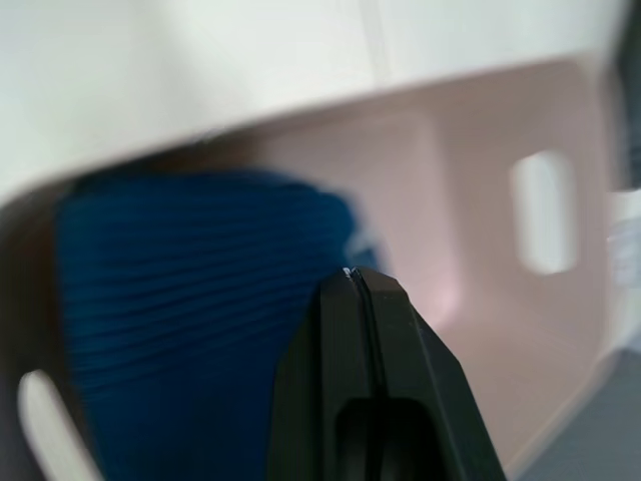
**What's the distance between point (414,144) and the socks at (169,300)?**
7.4 inches.

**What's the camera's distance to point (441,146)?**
9.6 inches.

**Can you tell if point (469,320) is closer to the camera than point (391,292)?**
No.

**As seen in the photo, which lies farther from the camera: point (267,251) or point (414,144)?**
Point (414,144).

